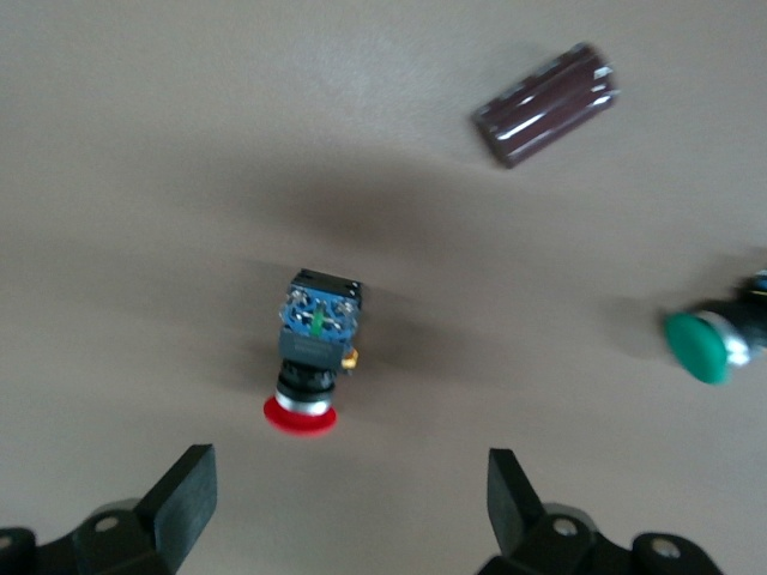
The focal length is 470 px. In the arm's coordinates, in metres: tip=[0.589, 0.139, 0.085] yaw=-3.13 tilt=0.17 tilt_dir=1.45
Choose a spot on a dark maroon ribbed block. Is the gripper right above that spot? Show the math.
Dark maroon ribbed block: at (568, 90)
Spot straight below the gripper: (368, 352)
Gap right in the image: about 0.085 m
Gap up in the image: about 0.127 m
Image right, in the arm's axes = (cos(yaw), sin(yaw)) = (cos(-3.13), sin(-3.13)) = (-1.000, -0.012)
Image up, in the arm's axes = (-sin(yaw), cos(yaw)) = (0.012, -1.000)
Move = gap right * image right + gap up * image up = 0.085 * (-1.000, -0.012) + 0.127 * (0.012, -1.000) = (-0.083, -0.128) m
Goal = tip + move = (0.589, 0.139) + (-0.083, -0.128) = (0.506, 0.011) m
Distance to move = sqrt((-0.083)^2 + (-0.128)^2) = 0.153 m
Lined up (within 0.02 m)? 0.153 >= 0.02, so no
